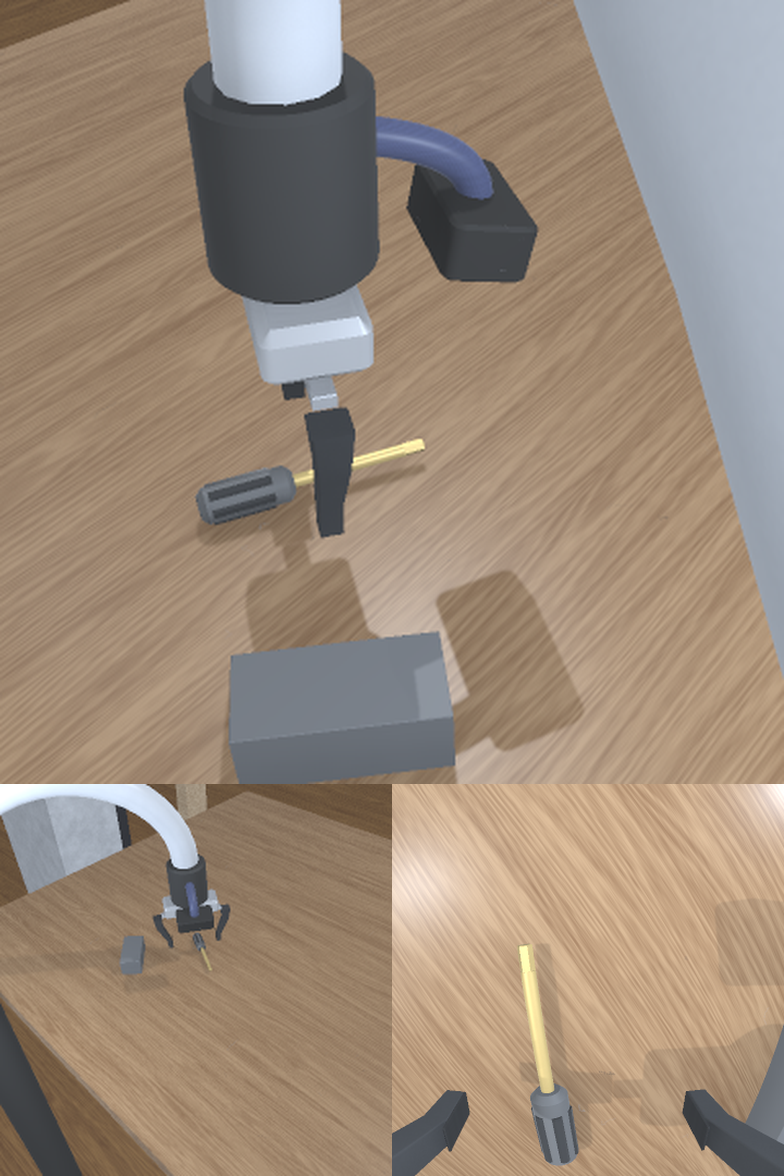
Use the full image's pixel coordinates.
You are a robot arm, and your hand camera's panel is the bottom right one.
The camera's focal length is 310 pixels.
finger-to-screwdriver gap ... 0.025 m.
